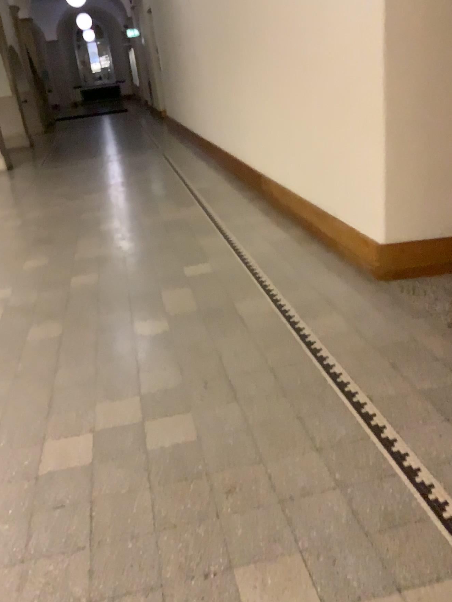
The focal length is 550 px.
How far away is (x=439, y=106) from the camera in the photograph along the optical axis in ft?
9.72

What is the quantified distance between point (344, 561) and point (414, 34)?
253 centimetres

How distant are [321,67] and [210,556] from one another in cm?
312

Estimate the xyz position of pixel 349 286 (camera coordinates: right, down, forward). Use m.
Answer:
(0.74, -0.09, 3.32)

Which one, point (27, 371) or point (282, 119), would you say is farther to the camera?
point (282, 119)

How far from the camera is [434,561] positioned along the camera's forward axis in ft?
4.97

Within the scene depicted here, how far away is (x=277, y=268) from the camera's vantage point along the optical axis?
371 centimetres

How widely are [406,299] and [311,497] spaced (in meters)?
1.61

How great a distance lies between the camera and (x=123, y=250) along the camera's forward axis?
4439mm

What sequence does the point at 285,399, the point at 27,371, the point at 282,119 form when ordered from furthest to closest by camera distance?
the point at 282,119 → the point at 27,371 → the point at 285,399

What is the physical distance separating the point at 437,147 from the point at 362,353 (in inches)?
51.1

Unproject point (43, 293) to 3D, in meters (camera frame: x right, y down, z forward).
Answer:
(-1.25, -0.05, 3.74)

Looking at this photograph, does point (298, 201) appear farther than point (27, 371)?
Yes

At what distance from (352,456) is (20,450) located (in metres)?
1.27

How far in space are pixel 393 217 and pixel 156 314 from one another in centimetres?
148

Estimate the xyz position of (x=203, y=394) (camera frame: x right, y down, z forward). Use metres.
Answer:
(-0.10, 0.41, 2.41)

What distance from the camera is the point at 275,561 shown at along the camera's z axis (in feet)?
5.13

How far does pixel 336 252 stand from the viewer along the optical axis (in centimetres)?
388

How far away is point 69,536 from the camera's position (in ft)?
5.65

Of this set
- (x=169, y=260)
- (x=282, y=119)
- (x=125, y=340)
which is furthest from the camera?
(x=282, y=119)

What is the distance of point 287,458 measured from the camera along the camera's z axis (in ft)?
6.44

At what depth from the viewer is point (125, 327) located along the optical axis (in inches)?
122
